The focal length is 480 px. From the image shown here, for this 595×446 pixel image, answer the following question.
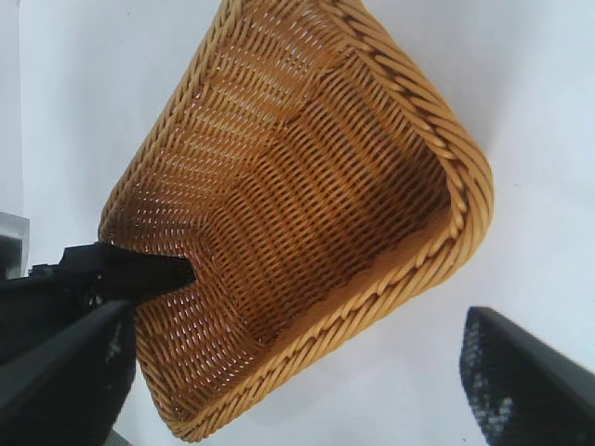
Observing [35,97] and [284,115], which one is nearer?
[284,115]

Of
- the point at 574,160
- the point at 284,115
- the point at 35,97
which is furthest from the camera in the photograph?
the point at 35,97

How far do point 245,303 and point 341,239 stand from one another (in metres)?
0.11

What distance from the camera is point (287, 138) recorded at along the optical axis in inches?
13.69

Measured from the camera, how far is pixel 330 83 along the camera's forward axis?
32.0cm

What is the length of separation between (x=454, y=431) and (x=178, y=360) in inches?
7.41

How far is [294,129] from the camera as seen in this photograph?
0.34 meters

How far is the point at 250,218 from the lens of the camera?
1.233 ft

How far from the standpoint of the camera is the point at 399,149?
0.959 ft

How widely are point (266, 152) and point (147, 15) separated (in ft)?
0.70

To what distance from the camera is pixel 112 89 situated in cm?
50.8

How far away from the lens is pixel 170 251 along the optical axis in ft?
1.25

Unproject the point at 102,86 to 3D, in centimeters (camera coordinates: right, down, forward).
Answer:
(-21.8, -13.2, 51.9)

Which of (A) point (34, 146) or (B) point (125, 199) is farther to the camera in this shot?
(A) point (34, 146)

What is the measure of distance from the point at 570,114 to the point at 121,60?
421mm

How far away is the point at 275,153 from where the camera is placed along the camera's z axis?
1.167 ft

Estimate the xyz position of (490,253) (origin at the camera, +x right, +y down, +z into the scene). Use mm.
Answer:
(103, 25, 268)

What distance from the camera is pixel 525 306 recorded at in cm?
25.8

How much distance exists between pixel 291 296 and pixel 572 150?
204 mm

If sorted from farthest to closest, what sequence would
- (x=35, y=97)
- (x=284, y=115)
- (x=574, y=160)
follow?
(x=35, y=97) → (x=284, y=115) → (x=574, y=160)

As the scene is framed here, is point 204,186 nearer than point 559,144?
No

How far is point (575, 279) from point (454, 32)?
5.87 inches

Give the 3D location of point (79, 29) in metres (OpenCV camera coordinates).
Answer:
(-0.253, -0.202, 0.541)
